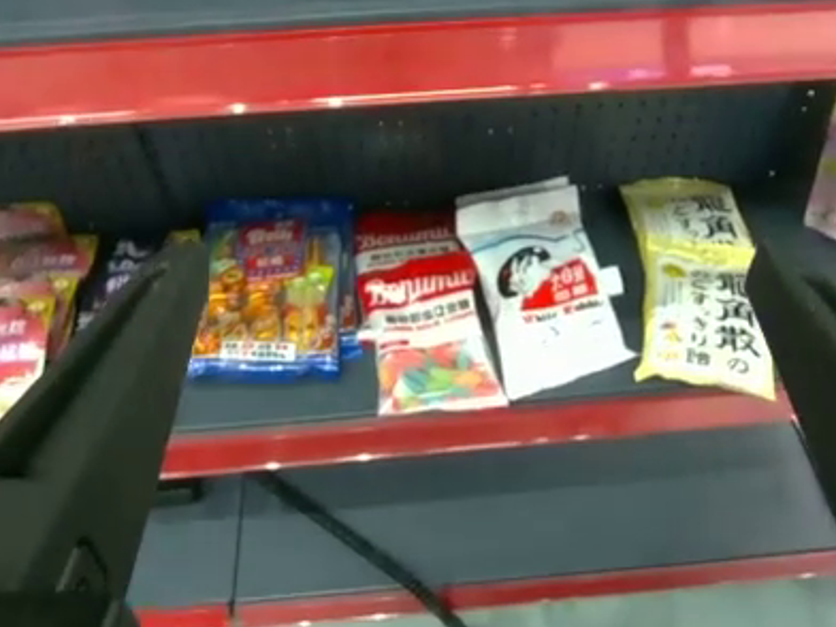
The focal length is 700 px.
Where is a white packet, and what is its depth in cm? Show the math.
Location: (561, 342)
Edge pixels: (513, 197), (572, 380)
Apparent size = sqrt((572 - 513)^2 + (380 - 197)^2) = 192 px
Actual size: about 21.2 cm
Distance from the camera = focal length * actual size / apparent size = 700 * 21.2 / 192 = 77.3 cm
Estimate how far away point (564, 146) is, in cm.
81.6
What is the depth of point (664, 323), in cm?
71.8
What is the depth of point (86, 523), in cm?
7.8
